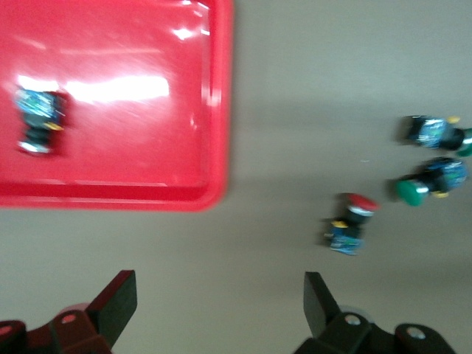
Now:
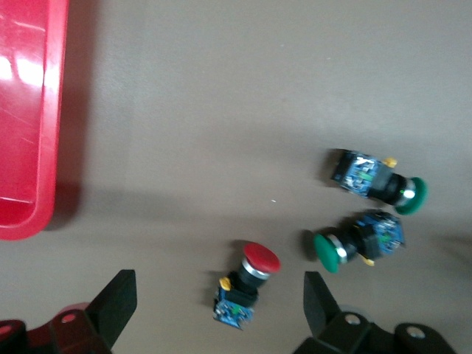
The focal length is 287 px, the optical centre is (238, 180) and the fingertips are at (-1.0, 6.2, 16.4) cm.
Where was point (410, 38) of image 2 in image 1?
[459, 25]
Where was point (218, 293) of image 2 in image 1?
[329, 234]
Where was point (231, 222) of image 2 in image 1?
[336, 181]
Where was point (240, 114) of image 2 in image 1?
[336, 100]
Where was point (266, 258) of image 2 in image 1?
[367, 202]
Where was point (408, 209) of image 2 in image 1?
[468, 151]
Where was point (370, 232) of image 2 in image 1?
[439, 173]
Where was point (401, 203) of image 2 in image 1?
[462, 148]
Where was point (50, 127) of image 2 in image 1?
[216, 135]
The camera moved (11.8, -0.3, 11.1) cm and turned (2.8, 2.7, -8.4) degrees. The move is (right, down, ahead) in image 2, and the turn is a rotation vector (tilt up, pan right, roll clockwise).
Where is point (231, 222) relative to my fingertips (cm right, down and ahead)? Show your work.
In image 1: (336, 181)
Lens distortion: small
With the camera's turn undone = (336, 181) rotated by (-2.8, -2.7, 8.4) degrees = (319, 208)
Disparity in x = 319 - 231 = 88 px
Pixels from centre = 319 - 238 = 81 px
Depth = (focal length * move right - pixels from centre * move ahead) / disparity = (287 * 11.8 - 81 * 11.1) / 88 = (3386.6 - 899.1) / 88 = 2487.5 / 88 = 28.3 cm
Right of the camera = (x - centre x) * depth / focal length = (231 - 238) * 28.3 / 287 = -0.7 cm
Down from the camera = (y - centre y) * depth / focal length = (222 - 180) * 28.3 / 287 = 4.1 cm
Offset = (right, down, depth) - fingertips = (-0.7, 4.1, 28.3) - (-1.0, 6.2, 16.4) = (0.3, -2.1, 11.9) cm
Is that point where the fingertips would close? no
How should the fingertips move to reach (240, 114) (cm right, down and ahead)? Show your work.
In image 1: (336, 100)
Lens distortion: small
With the camera's turn undone = (336, 100) rotated by (-2.8, -2.7, 8.4) degrees = (329, 130)
Disparity in x = 329 - 240 = 89 px
Pixels from centre = 329 - 238 = 91 px
Depth = (focal length * move right - pixels from centre * move ahead) / disparity = (287 * 11.8 - 91 * 11.1) / 89 = (3386.6 - 1010.1) / 89 = 2376.5 / 89 = 26.7 cm
Right of the camera = (x - centre x) * depth / focal length = (240 - 238) * 26.7 / 287 = 0.2 cm
Down from the camera = (y - centre y) * depth / focal length = (114 - 180) * 26.7 / 287 = -6.1 cm
Offset = (right, down, depth) - fingertips = (0.2, -6.1, 26.7) - (-1.0, 6.2, 16.4) = (1.2, -12.3, 10.3) cm
Is that point where the fingertips would close? no
